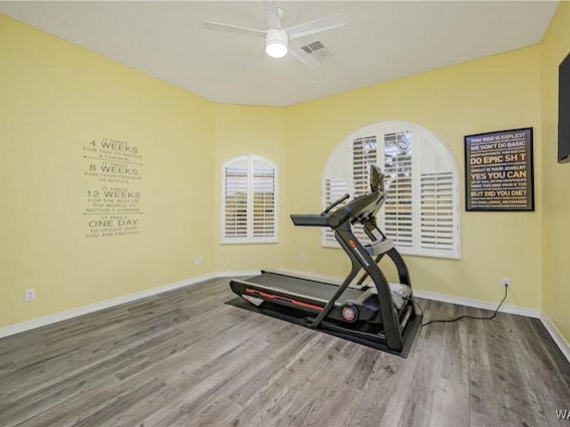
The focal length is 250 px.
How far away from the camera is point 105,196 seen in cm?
312

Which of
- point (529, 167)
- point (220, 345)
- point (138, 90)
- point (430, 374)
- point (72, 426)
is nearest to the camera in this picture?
point (72, 426)

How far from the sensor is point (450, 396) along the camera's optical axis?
158 cm

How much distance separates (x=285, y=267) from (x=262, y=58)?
321 centimetres

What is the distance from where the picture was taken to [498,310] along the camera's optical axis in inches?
111

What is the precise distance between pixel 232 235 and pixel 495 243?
3663 mm

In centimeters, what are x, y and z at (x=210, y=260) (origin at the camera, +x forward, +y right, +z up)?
(433, -125, -79)

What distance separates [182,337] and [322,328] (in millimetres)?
1338

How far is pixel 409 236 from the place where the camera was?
11.1 ft

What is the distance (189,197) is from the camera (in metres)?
4.05

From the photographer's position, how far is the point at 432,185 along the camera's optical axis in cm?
321

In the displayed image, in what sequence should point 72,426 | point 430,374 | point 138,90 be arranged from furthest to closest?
1. point 138,90
2. point 430,374
3. point 72,426

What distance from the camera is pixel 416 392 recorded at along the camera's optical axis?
1.63m

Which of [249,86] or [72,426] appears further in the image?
[249,86]

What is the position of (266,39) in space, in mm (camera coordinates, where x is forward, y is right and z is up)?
(2245, -160, 1532)

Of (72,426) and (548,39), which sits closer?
(72,426)

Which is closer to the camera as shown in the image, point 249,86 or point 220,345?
point 220,345

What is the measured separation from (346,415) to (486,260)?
8.38 feet

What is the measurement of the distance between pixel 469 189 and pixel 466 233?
0.52m

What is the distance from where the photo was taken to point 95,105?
3.02m

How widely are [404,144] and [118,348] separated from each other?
3.88m

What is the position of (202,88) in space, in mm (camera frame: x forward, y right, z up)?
(3858, -1238, 1878)

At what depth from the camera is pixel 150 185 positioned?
355cm
